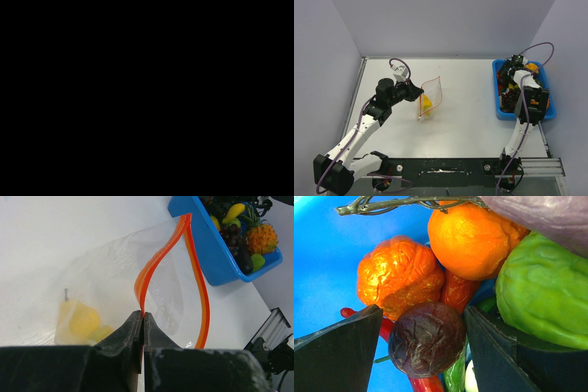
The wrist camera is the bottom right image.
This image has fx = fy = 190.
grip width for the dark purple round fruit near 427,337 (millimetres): 57
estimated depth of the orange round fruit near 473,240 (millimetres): 111
